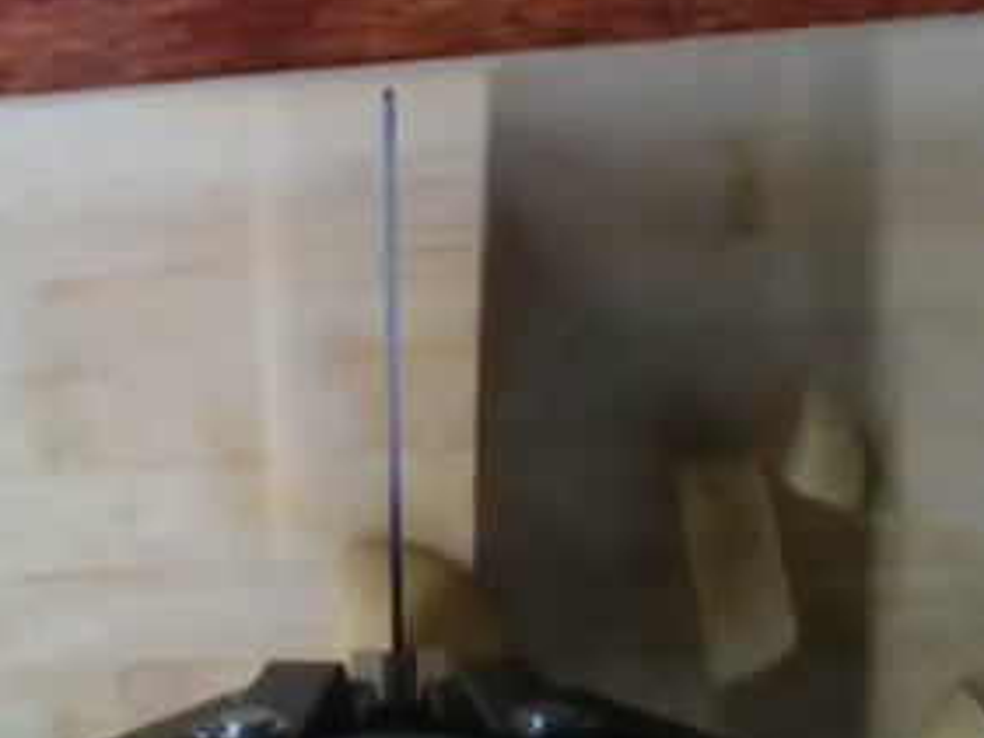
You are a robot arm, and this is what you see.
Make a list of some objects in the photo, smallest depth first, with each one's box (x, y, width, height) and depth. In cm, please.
1. yellow potato piece: [679, 458, 119, 228]; 30.2 cm
2. yellow potato piece: [781, 385, 87, 126]; 30.3 cm
3. yellow potato piece: [329, 539, 182, 122]; 30.8 cm

